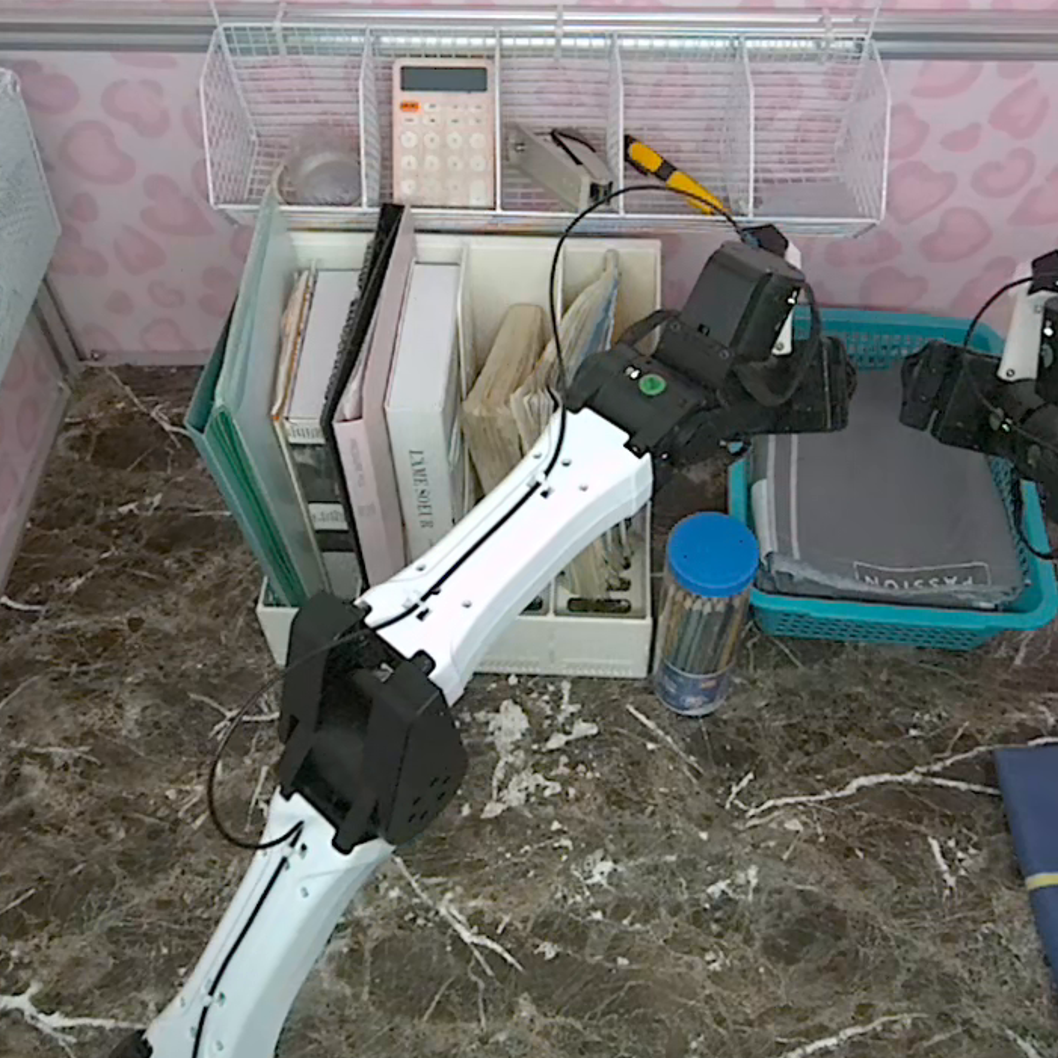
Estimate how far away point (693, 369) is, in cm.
69.5
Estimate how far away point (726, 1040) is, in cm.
80.0
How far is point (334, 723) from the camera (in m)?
0.612
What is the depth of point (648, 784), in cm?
92.1
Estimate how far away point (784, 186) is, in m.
1.033
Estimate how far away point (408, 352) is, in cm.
87.1
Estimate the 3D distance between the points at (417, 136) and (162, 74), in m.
0.247
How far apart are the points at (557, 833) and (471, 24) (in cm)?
66.9
